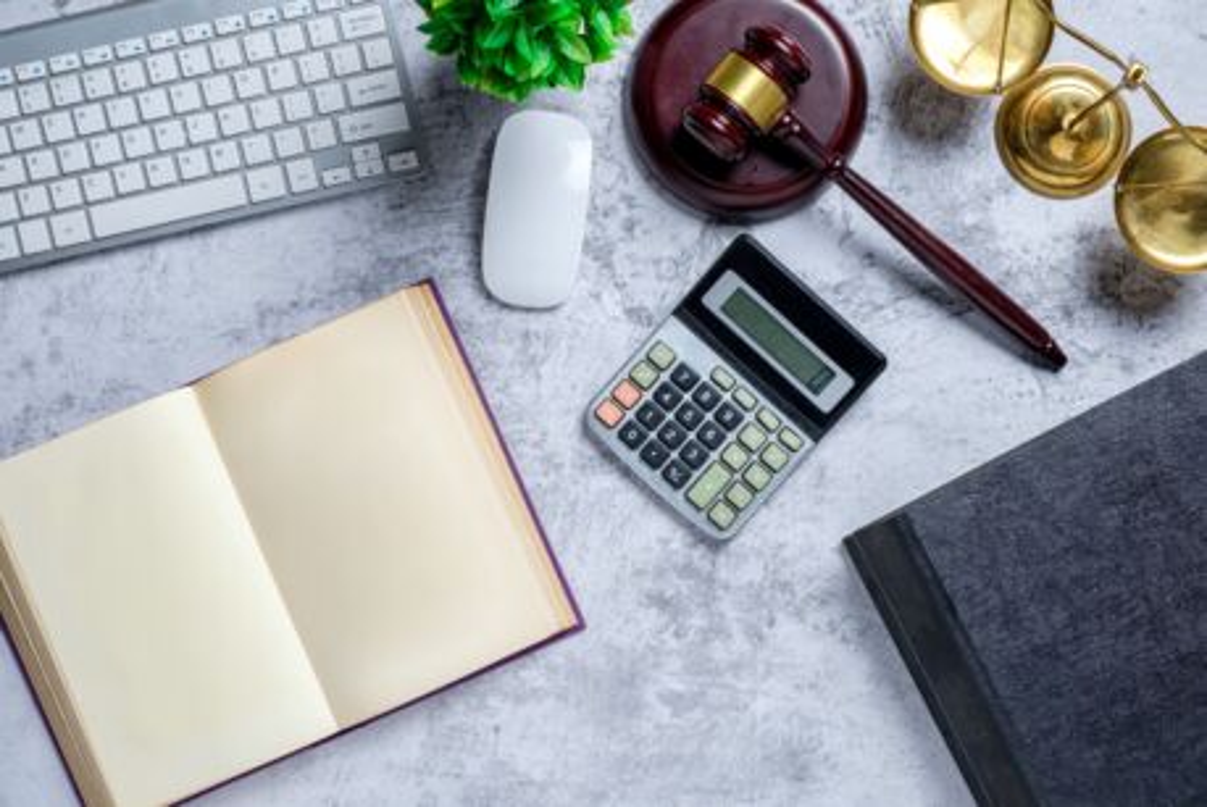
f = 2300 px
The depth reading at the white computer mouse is 133 centimeters.
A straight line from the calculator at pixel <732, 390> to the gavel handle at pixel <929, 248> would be 14 centimeters long.
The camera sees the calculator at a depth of 133 centimeters.
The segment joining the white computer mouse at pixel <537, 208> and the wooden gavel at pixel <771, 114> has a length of 15 centimeters.
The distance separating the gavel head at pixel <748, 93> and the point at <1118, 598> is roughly 34 centimeters.
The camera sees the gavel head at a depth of 128 centimeters.
